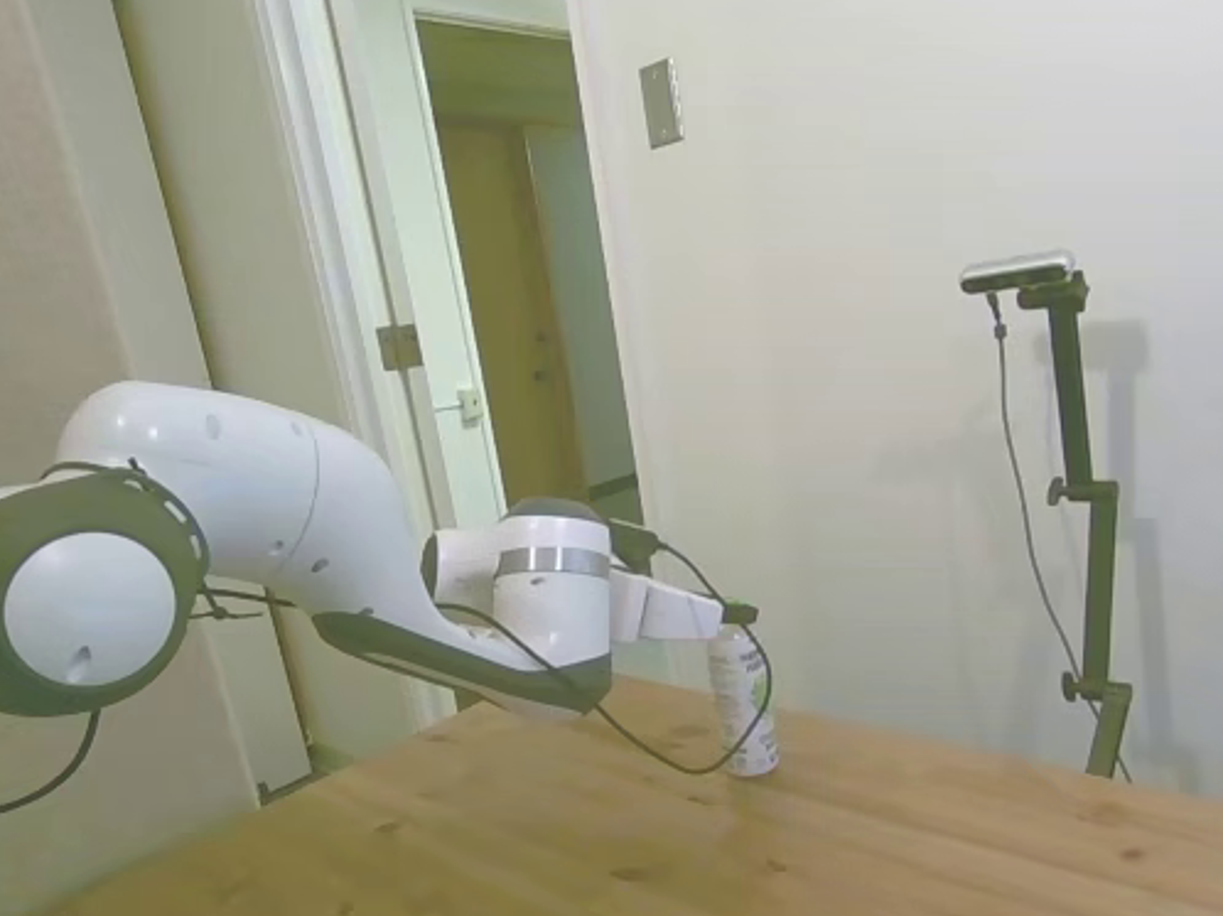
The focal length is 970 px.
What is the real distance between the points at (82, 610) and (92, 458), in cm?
12.0
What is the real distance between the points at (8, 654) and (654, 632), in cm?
52.6
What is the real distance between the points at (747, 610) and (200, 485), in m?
0.59
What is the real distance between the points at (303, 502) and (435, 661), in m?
0.15
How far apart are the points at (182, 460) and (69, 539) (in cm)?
10.2
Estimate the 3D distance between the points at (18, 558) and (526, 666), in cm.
36.5
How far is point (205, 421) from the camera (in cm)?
53.0
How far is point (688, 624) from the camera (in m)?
0.88
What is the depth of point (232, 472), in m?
0.53
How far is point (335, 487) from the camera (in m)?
0.58
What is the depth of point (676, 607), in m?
0.87
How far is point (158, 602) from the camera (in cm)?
45.1
